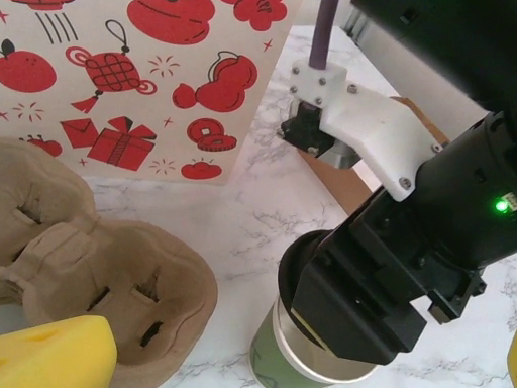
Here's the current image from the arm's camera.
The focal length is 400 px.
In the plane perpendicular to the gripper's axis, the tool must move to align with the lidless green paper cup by 1 inch to the left and 6 inches down.
